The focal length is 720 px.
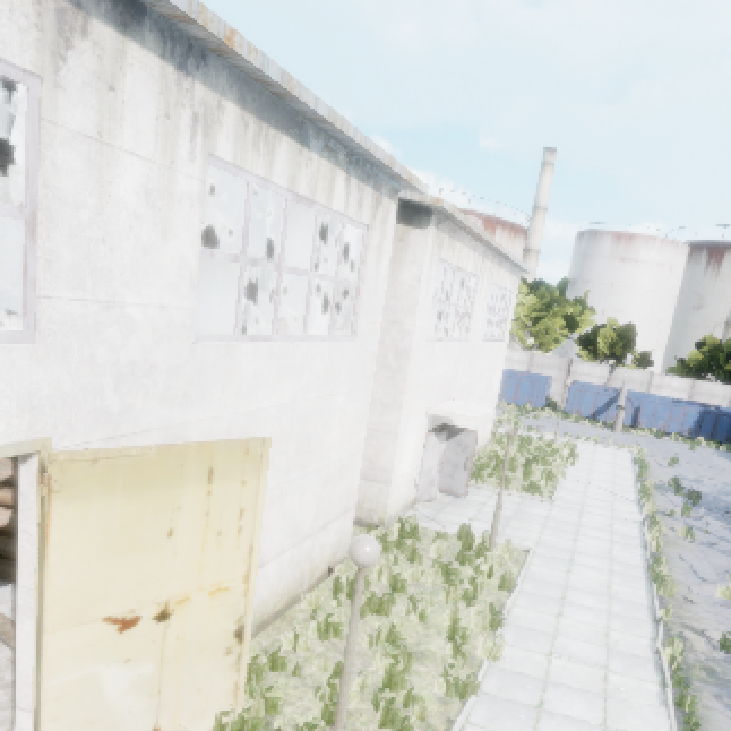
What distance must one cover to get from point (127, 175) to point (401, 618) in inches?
344

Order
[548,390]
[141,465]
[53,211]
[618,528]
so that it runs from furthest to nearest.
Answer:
1. [548,390]
2. [618,528]
3. [141,465]
4. [53,211]

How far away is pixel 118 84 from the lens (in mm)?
7273

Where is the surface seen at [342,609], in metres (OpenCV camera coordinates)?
(-0.42, 4.67, 13.21)

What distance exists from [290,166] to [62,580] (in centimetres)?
631

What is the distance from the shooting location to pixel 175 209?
27.2 feet

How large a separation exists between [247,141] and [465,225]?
11.0 meters

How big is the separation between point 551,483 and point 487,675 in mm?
16389

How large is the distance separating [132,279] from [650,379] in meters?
52.4

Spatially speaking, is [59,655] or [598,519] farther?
[598,519]

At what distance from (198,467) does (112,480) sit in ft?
3.37

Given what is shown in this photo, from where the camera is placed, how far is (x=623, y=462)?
3429cm

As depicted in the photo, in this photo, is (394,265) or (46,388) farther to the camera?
(394,265)

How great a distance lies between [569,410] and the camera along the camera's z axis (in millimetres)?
48957

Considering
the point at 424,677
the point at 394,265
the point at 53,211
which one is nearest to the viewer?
the point at 53,211

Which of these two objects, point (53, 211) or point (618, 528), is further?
point (618, 528)

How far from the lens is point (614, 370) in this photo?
181 ft

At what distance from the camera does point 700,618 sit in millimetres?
14988

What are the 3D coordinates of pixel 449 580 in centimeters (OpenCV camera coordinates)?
(179, 460, 1476)

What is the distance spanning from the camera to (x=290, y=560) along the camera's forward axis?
1268 cm

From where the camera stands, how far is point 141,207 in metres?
7.74

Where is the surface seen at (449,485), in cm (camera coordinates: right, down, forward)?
(276, 399, 2309)

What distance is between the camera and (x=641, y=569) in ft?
59.1
